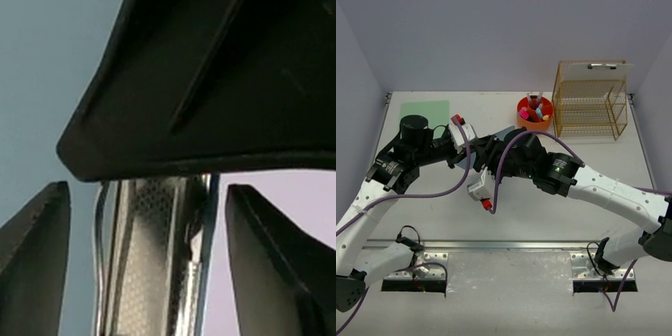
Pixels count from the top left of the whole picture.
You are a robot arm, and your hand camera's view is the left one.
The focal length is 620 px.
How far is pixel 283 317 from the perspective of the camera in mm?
82

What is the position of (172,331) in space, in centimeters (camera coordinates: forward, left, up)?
(15.3, -0.1, -3.9)

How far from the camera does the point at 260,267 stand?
9.8cm

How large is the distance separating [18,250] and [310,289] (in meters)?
0.04

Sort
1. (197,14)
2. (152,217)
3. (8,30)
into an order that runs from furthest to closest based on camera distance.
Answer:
1. (8,30)
2. (152,217)
3. (197,14)

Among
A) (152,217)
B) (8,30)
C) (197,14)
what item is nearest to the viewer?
(197,14)

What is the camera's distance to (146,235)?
5.98 inches

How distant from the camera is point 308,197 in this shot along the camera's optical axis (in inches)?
26.61

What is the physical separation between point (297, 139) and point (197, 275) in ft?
0.17

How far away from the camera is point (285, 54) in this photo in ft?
0.38

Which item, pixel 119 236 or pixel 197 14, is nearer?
pixel 197 14

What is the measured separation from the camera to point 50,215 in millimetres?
117

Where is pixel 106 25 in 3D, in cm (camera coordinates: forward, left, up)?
(17.4, 1.8, 4.1)

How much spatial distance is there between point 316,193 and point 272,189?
1.84 inches

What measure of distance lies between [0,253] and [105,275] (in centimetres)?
6.3

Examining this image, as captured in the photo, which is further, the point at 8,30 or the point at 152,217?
the point at 8,30

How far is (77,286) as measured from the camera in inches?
6.72

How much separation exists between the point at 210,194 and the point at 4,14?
9.0 cm

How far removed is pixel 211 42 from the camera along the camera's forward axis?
0.399ft

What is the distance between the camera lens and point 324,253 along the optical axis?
0.317ft

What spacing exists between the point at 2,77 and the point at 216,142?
3.52 inches

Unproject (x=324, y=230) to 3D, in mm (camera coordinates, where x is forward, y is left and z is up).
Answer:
(666, -165, -65)

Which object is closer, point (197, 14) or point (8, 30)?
point (197, 14)
